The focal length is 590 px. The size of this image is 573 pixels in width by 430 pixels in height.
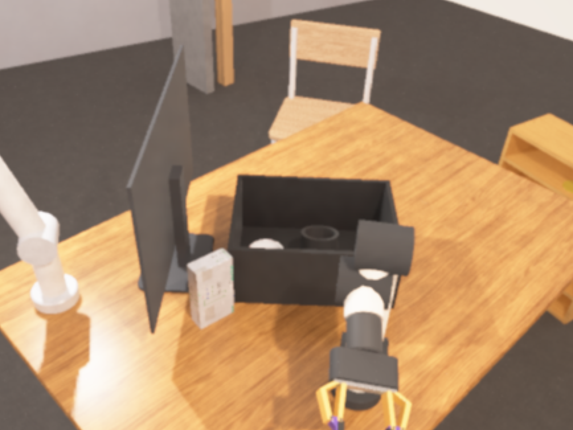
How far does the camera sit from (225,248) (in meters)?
1.572

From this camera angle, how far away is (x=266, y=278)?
136.4cm

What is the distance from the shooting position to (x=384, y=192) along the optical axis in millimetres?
1559

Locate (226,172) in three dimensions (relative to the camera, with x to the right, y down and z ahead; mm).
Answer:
(-186, -132, 1851)

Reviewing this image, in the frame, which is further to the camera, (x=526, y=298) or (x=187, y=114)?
(x=187, y=114)

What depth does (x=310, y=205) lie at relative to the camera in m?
1.593

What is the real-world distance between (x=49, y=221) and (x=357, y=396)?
0.757 m

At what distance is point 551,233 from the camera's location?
167.5 centimetres

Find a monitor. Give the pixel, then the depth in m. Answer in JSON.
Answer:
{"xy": [166, 199], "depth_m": 1.314}

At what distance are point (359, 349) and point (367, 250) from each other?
0.520 ft

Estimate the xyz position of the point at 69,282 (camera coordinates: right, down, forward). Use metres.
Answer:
(-0.515, 0.160, 1.400)

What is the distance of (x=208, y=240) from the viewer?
62.16 inches

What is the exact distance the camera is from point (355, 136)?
205.5 centimetres

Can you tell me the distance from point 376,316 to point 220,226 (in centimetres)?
77.2

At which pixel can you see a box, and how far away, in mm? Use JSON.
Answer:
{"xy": [211, 287], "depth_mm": 1292}

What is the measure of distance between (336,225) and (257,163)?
403mm

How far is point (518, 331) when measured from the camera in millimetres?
1379
